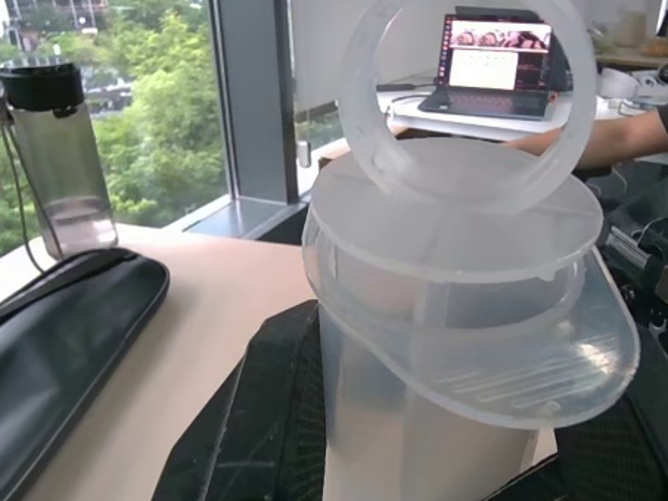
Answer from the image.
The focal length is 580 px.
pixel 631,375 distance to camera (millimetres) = 68
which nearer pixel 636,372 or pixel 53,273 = pixel 636,372
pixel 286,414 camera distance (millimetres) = 66
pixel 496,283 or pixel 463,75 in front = pixel 496,283
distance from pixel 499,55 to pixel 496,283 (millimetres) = 1339
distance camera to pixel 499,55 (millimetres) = 1293
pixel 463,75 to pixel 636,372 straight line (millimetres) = 1346
